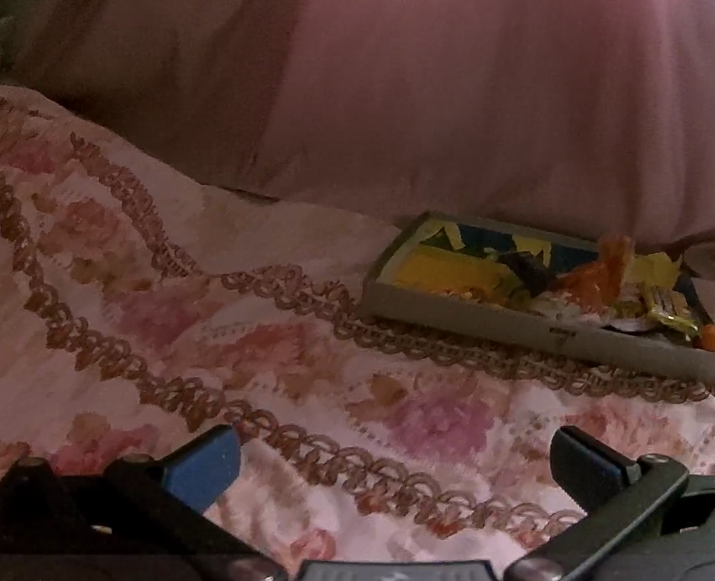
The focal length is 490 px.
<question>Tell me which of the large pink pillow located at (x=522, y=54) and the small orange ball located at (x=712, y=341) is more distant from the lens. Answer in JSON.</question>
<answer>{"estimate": "large pink pillow"}</answer>
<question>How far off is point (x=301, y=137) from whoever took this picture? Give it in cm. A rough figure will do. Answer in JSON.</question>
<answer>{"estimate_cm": 77}</answer>
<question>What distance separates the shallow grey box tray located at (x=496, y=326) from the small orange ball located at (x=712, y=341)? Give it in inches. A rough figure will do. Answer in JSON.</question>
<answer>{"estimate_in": 8}</answer>
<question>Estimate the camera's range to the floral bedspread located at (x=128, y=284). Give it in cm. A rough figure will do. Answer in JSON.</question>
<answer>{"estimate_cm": 46}</answer>
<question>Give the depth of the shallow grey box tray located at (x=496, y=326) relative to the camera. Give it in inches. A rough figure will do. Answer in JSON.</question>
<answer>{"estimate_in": 16}</answer>
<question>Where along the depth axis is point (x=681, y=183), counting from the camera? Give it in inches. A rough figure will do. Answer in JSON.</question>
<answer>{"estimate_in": 21}</answer>
